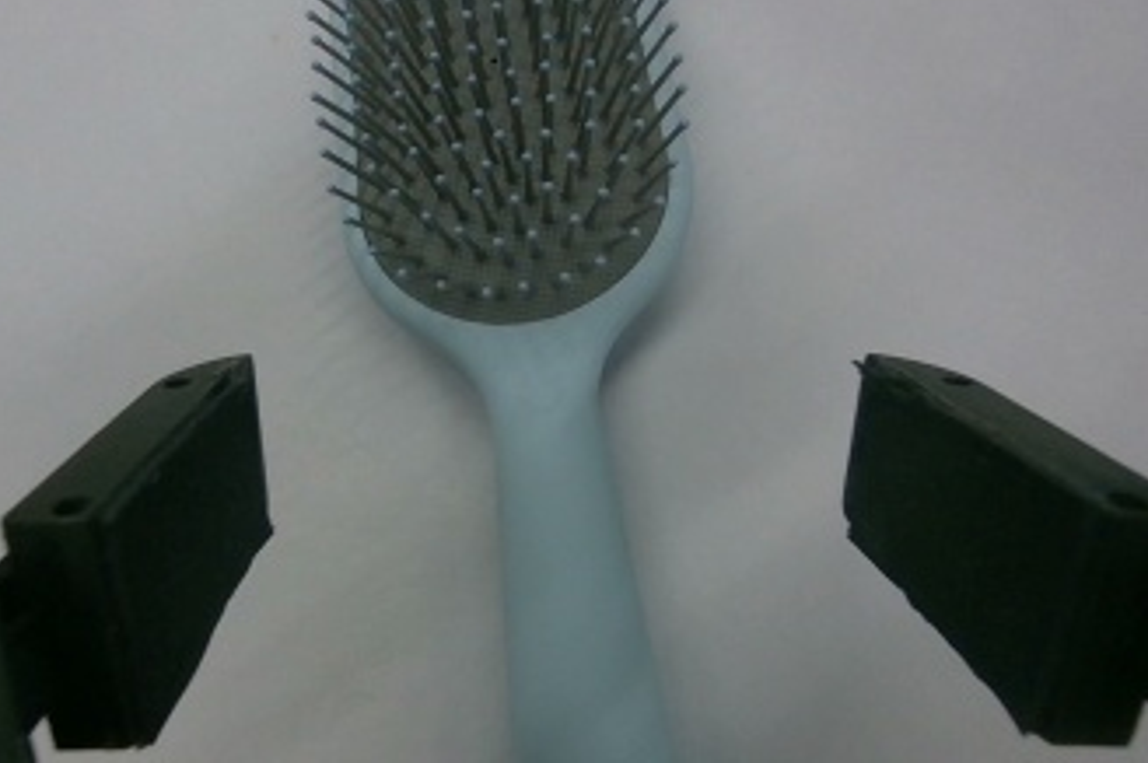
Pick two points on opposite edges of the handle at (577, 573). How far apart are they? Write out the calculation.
True span ≈ 2.3 cm
Edges: (507, 583), (628, 566)
Span in the image = √((628 - 507)² + (583 - 566)²) = 122 px
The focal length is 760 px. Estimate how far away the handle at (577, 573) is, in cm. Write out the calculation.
Depth = focal length × true span / span in the image = 760 × 2.3 / 122 = 14.3 cm
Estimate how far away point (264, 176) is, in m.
0.183
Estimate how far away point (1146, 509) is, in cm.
6.3
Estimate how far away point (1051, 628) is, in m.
0.067
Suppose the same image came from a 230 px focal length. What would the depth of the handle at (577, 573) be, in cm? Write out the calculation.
Depth = focal length × true span / span in the image = 230 × 2.3 / 122 = 4.3 cm
